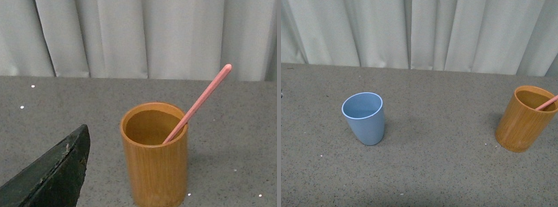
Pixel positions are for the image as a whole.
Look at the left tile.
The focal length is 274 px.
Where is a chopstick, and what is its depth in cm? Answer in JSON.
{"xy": [200, 101], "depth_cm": 30.0}
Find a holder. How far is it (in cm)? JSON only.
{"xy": [154, 158], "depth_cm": 30.1}
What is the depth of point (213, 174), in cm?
41.1
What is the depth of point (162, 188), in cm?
33.0
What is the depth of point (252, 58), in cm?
62.5
